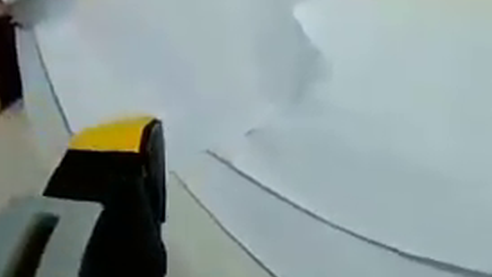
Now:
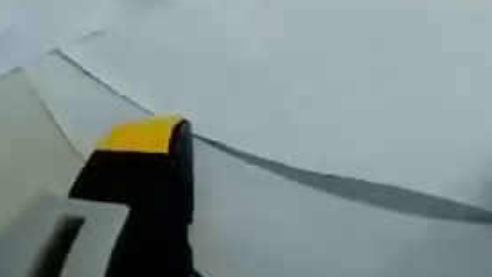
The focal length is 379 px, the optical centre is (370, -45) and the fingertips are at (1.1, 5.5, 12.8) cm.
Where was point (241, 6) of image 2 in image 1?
[395, 103]
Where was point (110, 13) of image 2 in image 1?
[264, 111]
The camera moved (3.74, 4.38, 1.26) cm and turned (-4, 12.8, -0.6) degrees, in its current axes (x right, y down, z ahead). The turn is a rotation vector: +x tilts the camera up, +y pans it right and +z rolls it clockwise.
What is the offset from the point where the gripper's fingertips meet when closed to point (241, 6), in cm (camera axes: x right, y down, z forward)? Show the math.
In image 1: (395, 103)
Lens distortion: too large to triangulate
Depth ~ 19.9 cm
Right of the camera ~ -7.1 cm
Down from the camera ~ 2.8 cm
Offset = (right, down, depth) - fingertips = (-7.1, 2.8, 19.9) - (1.1, 5.5, 12.8) = (-8.2, -2.7, 7.1) cm
Between the fingers? no
